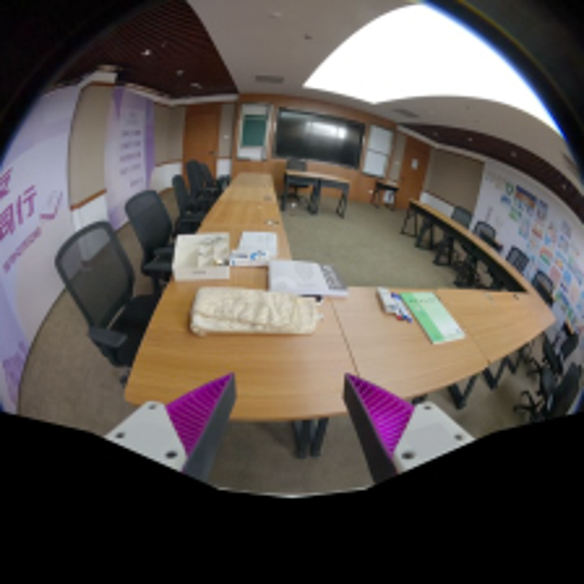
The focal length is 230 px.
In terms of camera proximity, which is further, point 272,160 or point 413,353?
point 272,160

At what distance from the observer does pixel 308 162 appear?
525.9 cm

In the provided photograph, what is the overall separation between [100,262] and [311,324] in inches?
41.84

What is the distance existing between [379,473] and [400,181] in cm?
743.4

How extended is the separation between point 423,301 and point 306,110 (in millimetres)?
5667

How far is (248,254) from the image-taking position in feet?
3.03

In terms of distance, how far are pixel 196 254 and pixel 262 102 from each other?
5.45m

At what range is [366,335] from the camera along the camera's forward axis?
0.67m

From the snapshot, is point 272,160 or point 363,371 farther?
point 272,160

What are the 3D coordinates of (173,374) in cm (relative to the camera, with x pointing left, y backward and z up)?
(28.8, -47.2, -20.1)

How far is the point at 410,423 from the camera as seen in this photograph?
8.0cm

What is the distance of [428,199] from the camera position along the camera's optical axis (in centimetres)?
602.8

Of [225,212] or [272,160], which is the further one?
[272,160]

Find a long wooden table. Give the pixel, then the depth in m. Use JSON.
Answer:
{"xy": [262, 361], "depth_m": 0.554}

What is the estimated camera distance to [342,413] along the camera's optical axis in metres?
0.47

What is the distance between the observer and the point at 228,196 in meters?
1.80

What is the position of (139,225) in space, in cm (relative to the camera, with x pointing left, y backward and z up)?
(101.1, -121.2, 43.4)

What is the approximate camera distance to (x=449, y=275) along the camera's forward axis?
10.056 ft
